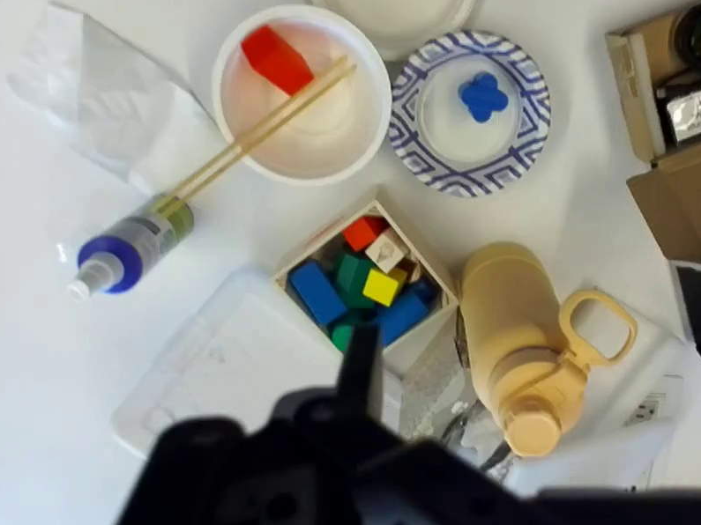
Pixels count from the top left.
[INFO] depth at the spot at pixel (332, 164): 61.6 cm.
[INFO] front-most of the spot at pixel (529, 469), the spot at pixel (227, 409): The spot at pixel (529, 469).
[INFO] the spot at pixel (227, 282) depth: 68.8 cm.
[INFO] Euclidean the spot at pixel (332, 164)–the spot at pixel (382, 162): 5.1 cm.
